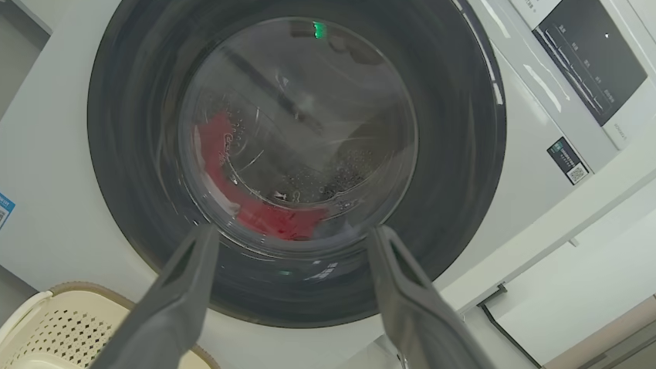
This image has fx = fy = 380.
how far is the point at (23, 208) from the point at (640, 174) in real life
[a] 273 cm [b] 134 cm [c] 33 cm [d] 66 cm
[b] 134 cm
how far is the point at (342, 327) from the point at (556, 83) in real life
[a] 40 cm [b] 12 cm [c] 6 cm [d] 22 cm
[a] 40 cm
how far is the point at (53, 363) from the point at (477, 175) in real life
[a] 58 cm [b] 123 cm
[a] 58 cm
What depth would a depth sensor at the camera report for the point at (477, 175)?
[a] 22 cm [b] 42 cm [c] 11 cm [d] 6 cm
[b] 42 cm
